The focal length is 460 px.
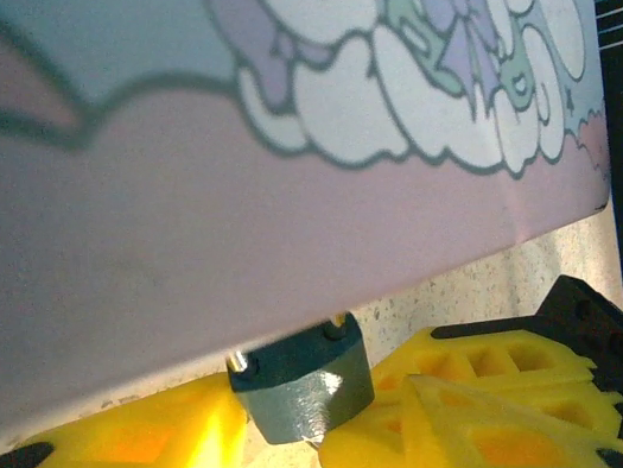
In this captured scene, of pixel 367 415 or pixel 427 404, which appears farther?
pixel 367 415

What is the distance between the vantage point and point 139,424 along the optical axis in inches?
2.81

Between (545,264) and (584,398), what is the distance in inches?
9.04

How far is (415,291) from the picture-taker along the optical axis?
0.602ft

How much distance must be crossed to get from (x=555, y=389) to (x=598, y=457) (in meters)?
0.051

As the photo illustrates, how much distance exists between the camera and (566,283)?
0.489 ft

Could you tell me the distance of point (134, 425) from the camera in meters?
0.071

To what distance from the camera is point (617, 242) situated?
1.716ft

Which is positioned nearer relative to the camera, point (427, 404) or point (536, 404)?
point (427, 404)

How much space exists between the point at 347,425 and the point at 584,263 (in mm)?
373

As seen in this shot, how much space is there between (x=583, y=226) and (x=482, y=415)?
0.398 meters

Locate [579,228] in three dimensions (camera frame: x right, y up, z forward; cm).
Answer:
(23.2, 0.5, 39.4)

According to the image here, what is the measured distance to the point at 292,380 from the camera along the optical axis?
0.255 feet

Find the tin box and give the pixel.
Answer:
(293,182)

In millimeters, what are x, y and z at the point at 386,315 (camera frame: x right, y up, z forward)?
(27, -29, 166)

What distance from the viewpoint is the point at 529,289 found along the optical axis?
0.935ft

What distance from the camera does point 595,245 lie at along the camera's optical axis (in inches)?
17.02
